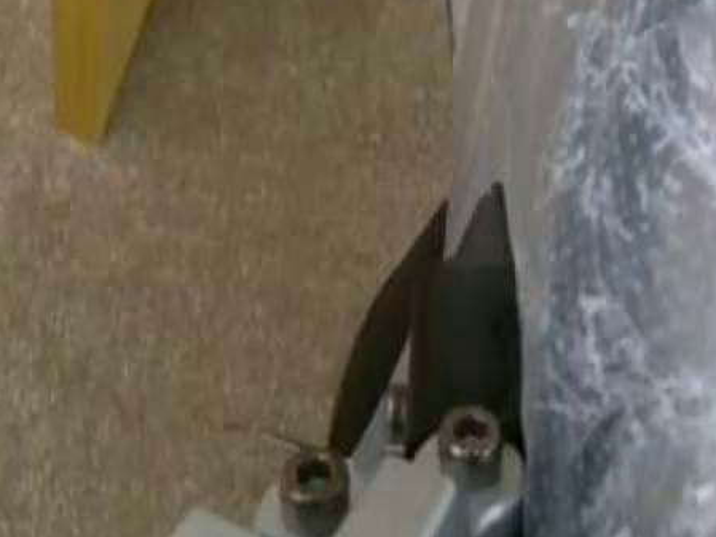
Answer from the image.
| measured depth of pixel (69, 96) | 0.396 meters |
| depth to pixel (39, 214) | 0.398 meters |
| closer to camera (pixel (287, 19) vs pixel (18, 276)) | Pixel (18, 276) |
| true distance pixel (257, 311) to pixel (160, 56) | 0.127 meters |
